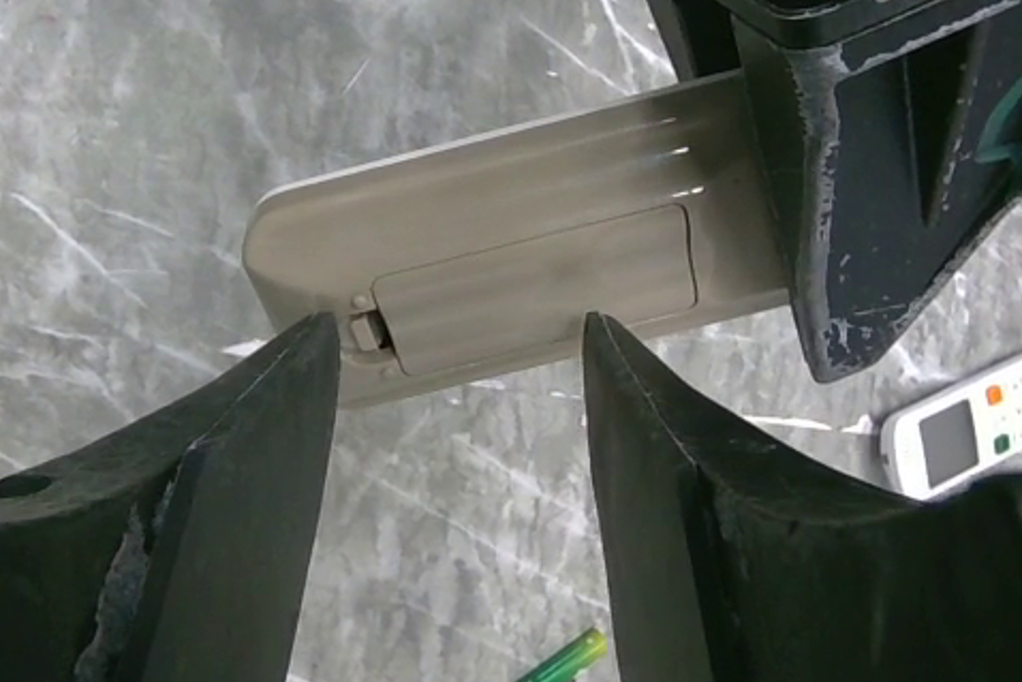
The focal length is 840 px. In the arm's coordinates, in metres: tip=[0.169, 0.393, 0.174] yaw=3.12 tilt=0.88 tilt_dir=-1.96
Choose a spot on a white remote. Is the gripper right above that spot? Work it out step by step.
White remote: at (995, 415)
Where the gripper would land: (456, 334)
Error right in the image: about 0.349 m
Error up in the image: about -0.093 m
Image right, in the arm's axes = (cos(yaw), sin(yaw)) = (cos(3.12), sin(3.12)) = (-1.000, 0.022)
Image up, in the arm's axes = (-sin(yaw), cos(yaw)) = (-0.022, -1.000)
Move = error right * image right + error up * image up = 0.349 * (-1.000, 0.022) + (-0.093) * (-0.022, -1.000) = (-0.347, 0.101) m
Target = tip + move = (0.169, 0.393) + (-0.347, 0.101) = (-0.178, 0.494) m
Distance to move = sqrt((-0.347)^2 + 0.101^2) = 0.361 m
Lined up (within 0.02 m)? 0.361 >= 0.02, so no
